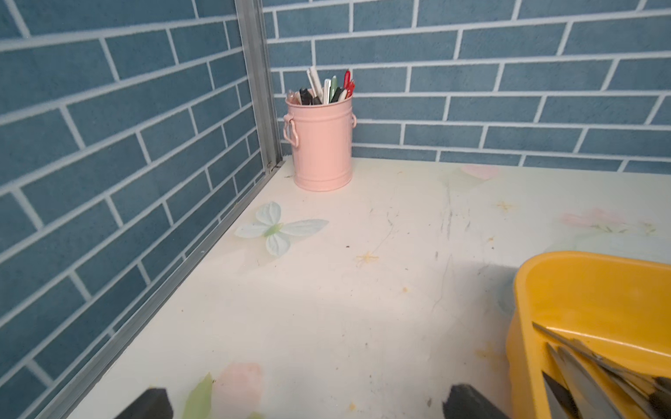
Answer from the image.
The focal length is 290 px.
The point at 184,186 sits 39.1 cm from the camera.
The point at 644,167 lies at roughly 46.9 cm from the camera.
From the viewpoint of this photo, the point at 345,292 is 28.1 cm away.
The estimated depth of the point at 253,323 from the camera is 25.4 cm.
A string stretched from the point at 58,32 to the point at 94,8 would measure 4.5 cm.
